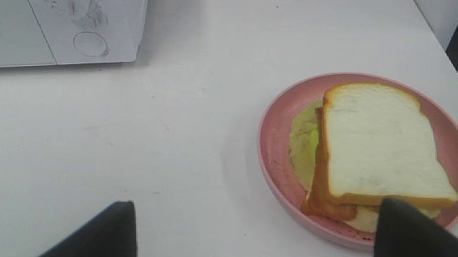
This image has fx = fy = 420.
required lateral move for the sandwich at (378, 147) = right
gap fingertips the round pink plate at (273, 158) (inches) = 12.1
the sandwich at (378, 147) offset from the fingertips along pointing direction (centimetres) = 24.6
